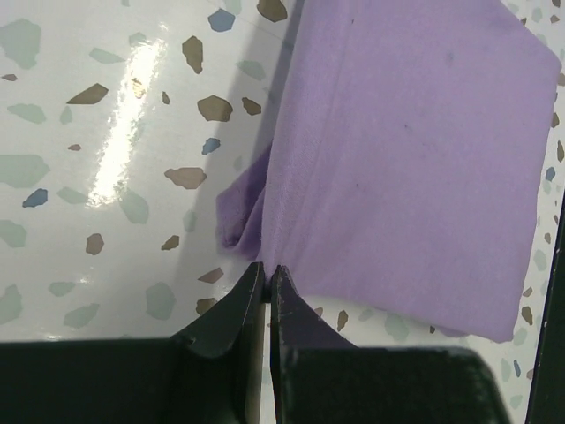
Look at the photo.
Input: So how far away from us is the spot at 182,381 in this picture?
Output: About 3.6 cm
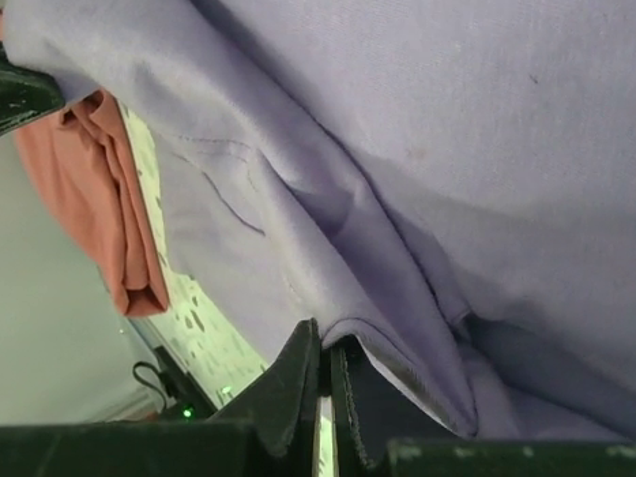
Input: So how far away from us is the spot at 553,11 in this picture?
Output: About 9.9 cm
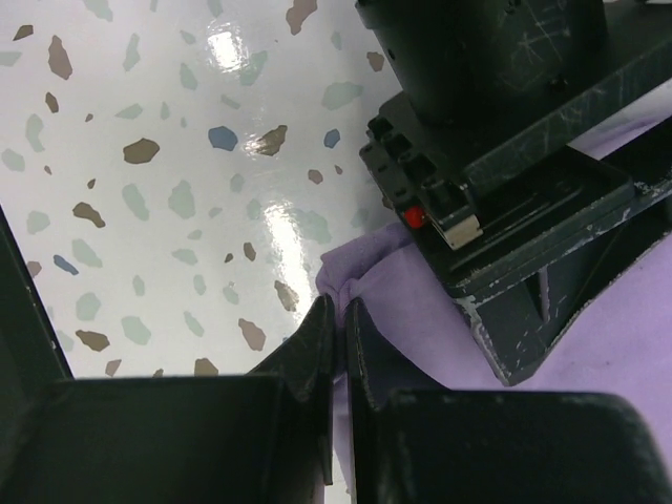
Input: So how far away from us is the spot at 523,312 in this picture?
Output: About 13.5 cm
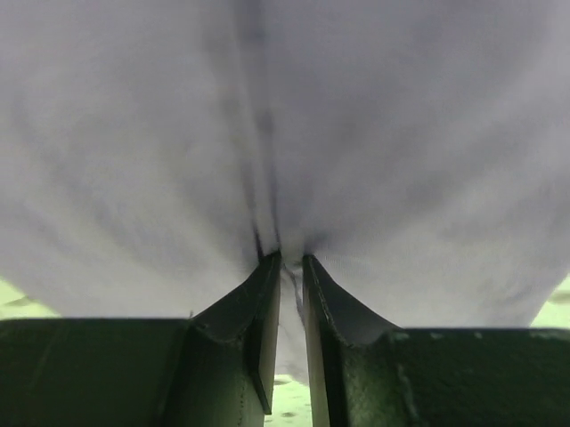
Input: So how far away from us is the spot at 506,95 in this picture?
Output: About 10.1 cm
